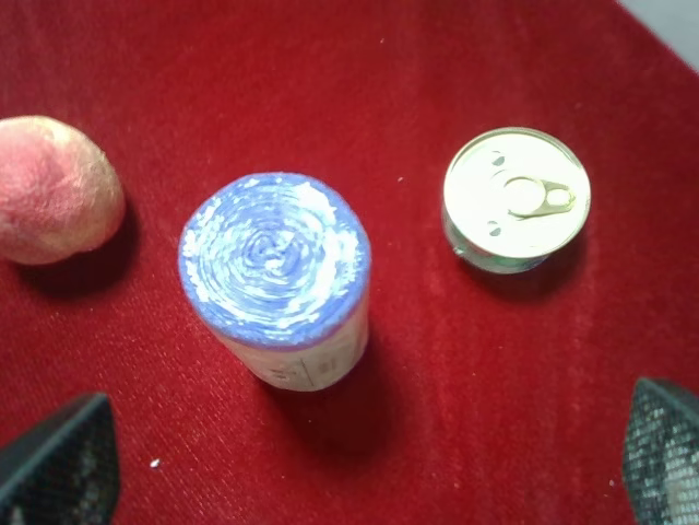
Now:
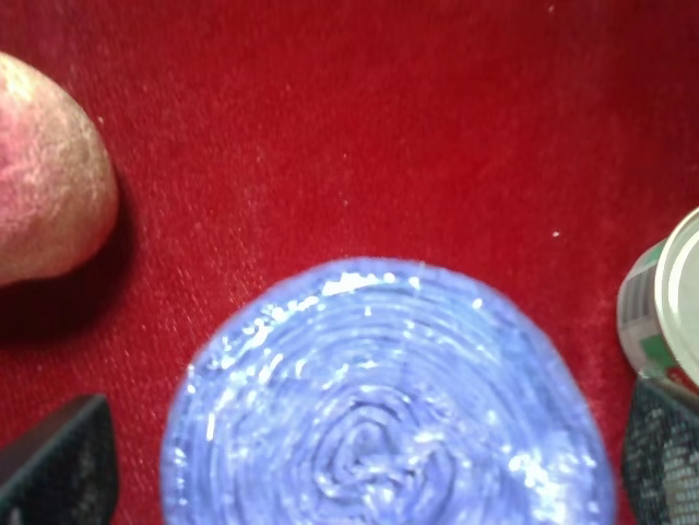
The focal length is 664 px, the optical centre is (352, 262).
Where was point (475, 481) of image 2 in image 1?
[310, 251]
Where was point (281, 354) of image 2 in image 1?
[223, 217]
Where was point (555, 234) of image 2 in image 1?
[400, 179]
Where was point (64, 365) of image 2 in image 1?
[107, 305]
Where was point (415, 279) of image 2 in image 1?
[278, 177]
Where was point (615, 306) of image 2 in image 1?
[440, 216]
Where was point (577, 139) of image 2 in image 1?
[407, 119]
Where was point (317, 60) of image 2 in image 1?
[237, 95]
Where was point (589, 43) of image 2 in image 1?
[408, 59]
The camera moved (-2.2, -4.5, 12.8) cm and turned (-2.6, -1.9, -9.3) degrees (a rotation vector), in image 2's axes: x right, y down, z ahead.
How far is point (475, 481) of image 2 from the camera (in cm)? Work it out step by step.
In image 1: (310, 251)
Lens distortion: small
Corrected for the turn = (310, 251) rotated by (2.6, 1.9, 9.3) degrees = (337, 216)
Disparity in y = 216 - 481 = -265 px
Pixels from centre = 216 - 262 = -46 px
Depth = (focal length · move down - pixels from centre · move ahead) / disparity = (664 · (-4.5) - (-46) · 12.8) / (-265) = (-2988 - (-588.8)) / (-265) = -2399.2 / (-265) = 9.1 cm
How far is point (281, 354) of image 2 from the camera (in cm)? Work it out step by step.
In image 1: (223, 217)
Lens distortion: small
Corrected for the turn = (223, 217) rotated by (2.6, 1.9, 9.3) degrees = (256, 169)
Disparity in y = 169 - 354 = -185 px
Pixels from centre = 169 - 262 = -93 px
Depth = (focal length · move down - pixels from centre · move ahead) / disparity = (664 · (-4.5) - (-93) · 12.8) / (-185) = (-2988 - (-1190.4)) / (-185) = -1797.6 / (-185) = 9.7 cm
